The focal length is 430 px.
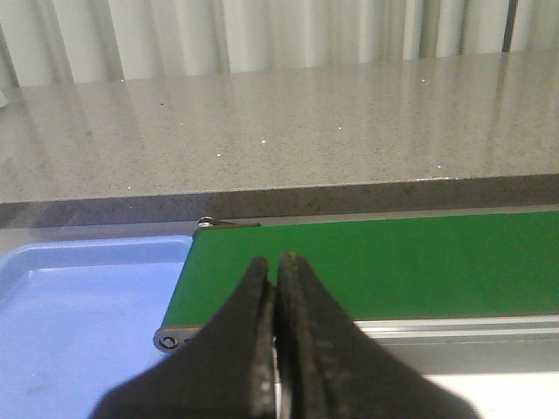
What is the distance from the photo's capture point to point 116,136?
0.745 meters

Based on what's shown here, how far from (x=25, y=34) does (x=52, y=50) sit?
0.068 meters

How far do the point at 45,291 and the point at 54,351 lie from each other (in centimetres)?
11.2

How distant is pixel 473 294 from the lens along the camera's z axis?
372 mm

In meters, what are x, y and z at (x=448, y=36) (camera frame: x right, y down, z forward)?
(0.409, -0.374, 1.049)

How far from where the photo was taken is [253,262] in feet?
0.381

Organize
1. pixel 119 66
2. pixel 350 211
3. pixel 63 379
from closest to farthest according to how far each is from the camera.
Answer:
pixel 63 379, pixel 350 211, pixel 119 66

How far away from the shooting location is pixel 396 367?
0.069 m

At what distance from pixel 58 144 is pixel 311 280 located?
74.6 centimetres

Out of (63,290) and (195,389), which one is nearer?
(195,389)

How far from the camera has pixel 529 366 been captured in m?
0.385

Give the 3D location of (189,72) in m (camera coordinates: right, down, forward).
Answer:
(-0.233, -0.303, 1.111)

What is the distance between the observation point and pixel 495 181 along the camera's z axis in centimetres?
50.6

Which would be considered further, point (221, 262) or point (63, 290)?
point (63, 290)

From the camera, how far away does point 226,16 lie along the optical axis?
3.417 feet

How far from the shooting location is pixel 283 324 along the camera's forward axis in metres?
0.101

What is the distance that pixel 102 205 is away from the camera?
0.547 m

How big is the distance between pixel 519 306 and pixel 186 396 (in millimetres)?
368

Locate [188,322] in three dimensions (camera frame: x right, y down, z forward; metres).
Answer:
(-0.080, 0.115, 0.373)

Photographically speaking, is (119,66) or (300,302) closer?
(300,302)

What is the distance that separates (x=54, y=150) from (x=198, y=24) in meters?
0.520

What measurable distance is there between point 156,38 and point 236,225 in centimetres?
75.8

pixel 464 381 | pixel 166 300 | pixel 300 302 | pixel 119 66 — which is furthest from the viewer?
pixel 119 66
